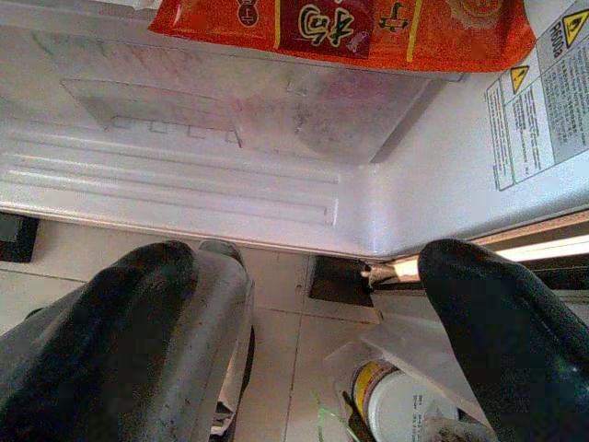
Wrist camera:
What's the depth to pixel (88, 261)? Answer: 55.6 cm
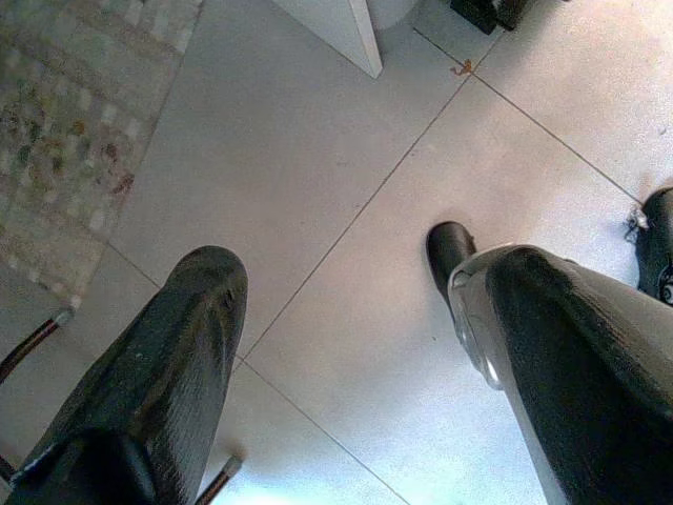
What's the depth to pixel (655, 229)? Answer: 54.9 cm
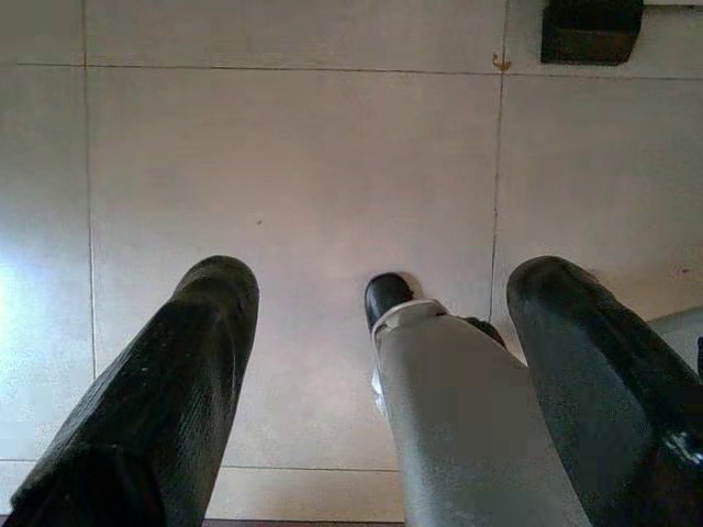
What's the depth to pixel (590, 87)? Answer: 59.9 cm
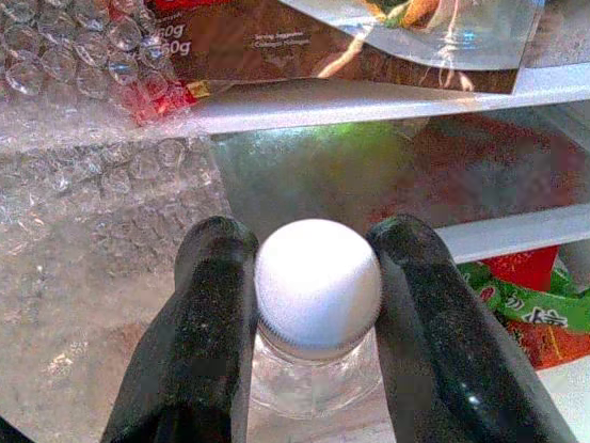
What's the depth to pixel (471, 184)? Answer: 45.1 cm
